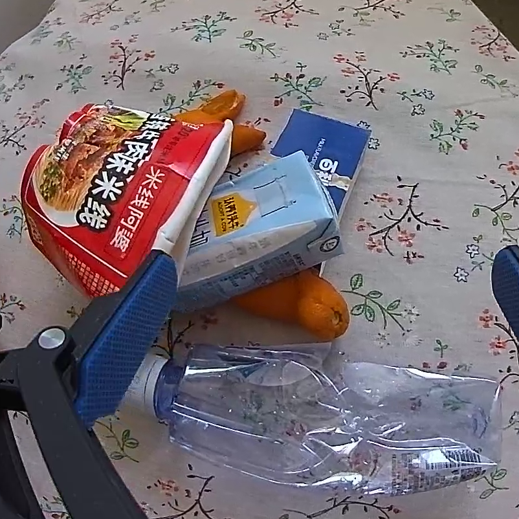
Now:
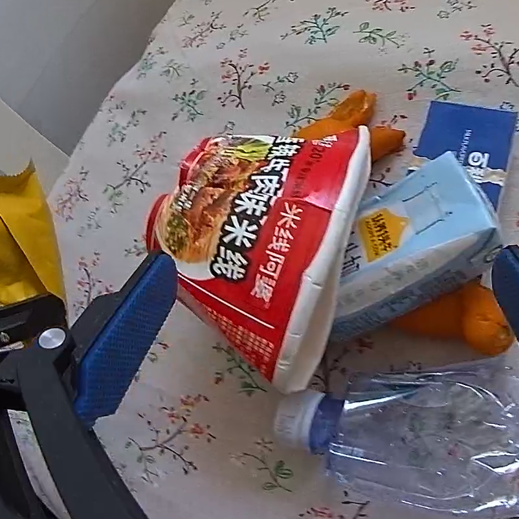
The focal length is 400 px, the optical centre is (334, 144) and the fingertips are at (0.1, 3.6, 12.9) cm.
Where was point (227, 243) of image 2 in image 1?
[95, 195]
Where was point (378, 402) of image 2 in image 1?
[217, 371]
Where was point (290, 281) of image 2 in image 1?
[146, 235]
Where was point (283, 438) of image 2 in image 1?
[129, 399]
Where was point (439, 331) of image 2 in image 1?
[277, 312]
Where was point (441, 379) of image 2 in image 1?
[277, 357]
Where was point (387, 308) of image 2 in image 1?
[230, 281]
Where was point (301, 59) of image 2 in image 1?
[185, 54]
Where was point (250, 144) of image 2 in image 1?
[127, 116]
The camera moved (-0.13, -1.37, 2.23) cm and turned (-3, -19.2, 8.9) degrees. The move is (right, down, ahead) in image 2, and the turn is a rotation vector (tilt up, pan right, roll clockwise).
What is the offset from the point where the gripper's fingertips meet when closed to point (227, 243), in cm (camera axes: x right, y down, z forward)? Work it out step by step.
In image 1: (95, 195)
Lens distortion: too large to triangulate
Depth by eye ≈ 15.1 cm
Right of the camera ≈ -4.2 cm
Down from the camera ≈ 3.9 cm
Offset = (right, down, depth) − fingertips = (-4.2, 3.9, 15.1) − (0.1, 3.6, 12.9) = (-4.3, 0.3, 2.2) cm
Would the fingertips close on that exact spot? no
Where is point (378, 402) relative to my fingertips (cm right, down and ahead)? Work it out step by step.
In image 1: (217, 371)
Lens distortion: too large to triangulate
Depth by eye ≈ 16.1 cm
Right of the camera ≈ 2.1 cm
Down from the camera ≈ 12.3 cm
Offset = (right, down, depth) − fingertips = (2.1, 12.3, 16.1) − (0.1, 3.6, 12.9) = (2.0, 8.7, 3.2) cm
Would the fingertips close on that exact spot? no
